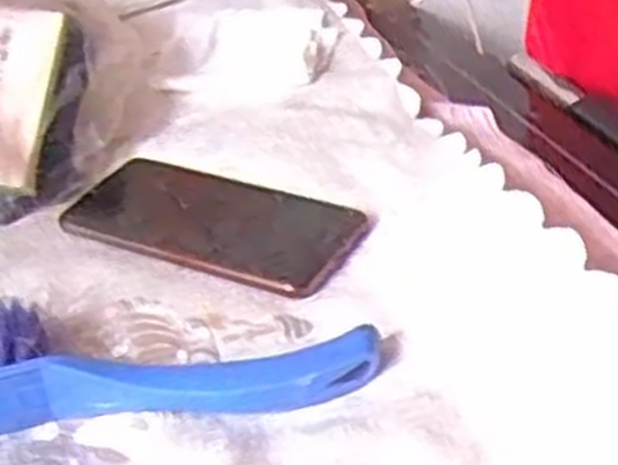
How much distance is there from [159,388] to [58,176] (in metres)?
0.228

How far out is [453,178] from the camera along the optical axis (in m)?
0.598

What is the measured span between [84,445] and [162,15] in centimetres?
44.3

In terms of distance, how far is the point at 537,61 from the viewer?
0.850 m

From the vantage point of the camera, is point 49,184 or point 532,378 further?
point 49,184

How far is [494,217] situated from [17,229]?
0.897 feet

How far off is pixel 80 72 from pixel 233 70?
0.123 metres

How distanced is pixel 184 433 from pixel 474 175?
0.763 ft

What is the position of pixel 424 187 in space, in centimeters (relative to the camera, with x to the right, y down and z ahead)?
(6.6, -2.6, 60.2)

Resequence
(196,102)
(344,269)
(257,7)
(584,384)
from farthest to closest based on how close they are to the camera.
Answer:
(257,7)
(196,102)
(344,269)
(584,384)

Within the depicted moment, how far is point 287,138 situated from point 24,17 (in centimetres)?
17.7

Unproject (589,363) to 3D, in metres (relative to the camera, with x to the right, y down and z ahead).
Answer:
(0.123, 0.058, 0.455)

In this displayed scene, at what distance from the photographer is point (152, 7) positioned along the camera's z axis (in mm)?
823

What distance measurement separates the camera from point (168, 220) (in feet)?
1.974

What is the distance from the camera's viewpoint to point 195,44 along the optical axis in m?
0.780

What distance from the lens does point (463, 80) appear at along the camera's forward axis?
865mm

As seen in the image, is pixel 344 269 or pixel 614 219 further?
pixel 614 219

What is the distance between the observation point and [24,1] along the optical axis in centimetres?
66.8

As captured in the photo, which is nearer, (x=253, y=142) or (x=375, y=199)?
(x=375, y=199)

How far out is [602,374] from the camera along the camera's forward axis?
0.445m

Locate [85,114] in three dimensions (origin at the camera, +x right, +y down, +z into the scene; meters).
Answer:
(-0.138, -0.073, 0.658)

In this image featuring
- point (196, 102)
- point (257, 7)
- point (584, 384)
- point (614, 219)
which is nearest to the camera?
point (584, 384)

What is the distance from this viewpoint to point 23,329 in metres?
0.487
